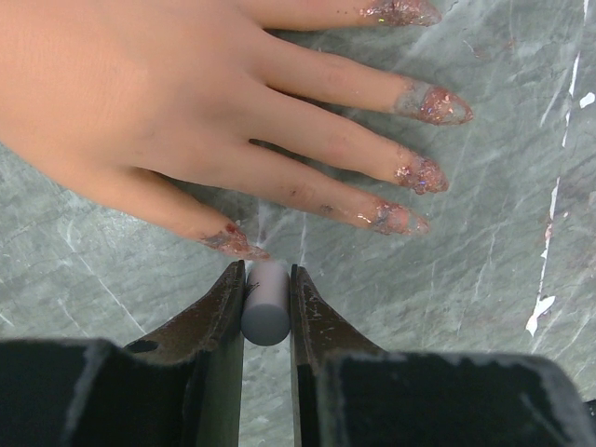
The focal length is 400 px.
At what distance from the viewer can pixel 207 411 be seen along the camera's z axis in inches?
2.68

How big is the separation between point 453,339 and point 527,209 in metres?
0.090

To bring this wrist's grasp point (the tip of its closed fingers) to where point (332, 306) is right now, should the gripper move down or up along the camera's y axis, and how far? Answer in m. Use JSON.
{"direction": "down", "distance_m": 0.025}

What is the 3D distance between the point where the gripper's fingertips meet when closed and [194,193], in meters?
0.047

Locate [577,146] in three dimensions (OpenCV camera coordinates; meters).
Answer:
(0.133, -0.037, 0.192)

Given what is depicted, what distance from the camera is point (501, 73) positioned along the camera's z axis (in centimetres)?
16.6

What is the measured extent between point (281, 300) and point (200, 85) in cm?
6.8

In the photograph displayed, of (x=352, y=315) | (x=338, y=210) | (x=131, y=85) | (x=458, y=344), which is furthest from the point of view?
(x=458, y=344)

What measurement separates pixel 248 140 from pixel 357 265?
0.094 m

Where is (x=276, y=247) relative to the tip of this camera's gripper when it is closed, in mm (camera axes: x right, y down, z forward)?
(-1, -7, 36)

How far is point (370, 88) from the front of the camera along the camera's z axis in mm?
139

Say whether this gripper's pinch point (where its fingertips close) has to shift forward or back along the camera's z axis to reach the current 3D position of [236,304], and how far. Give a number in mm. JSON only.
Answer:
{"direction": "back", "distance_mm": 45}

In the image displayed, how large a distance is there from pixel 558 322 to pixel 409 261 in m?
0.130

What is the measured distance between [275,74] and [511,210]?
0.472ft

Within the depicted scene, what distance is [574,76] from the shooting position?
0.570 feet

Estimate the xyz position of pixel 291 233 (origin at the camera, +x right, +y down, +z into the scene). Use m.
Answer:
(-0.003, 0.004, 0.183)

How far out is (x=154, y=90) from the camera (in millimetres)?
111

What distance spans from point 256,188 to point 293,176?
14mm

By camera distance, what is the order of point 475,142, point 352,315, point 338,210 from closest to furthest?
point 338,210
point 475,142
point 352,315

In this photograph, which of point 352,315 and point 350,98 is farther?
point 352,315

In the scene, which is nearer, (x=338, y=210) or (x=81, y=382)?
(x=81, y=382)

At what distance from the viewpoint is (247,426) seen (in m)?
0.248

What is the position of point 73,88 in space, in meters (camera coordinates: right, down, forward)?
(-0.060, -0.036, 0.105)

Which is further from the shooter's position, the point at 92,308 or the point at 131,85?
the point at 92,308

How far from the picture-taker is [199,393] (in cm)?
6.3

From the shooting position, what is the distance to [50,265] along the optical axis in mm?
166

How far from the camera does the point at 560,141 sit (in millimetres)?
189
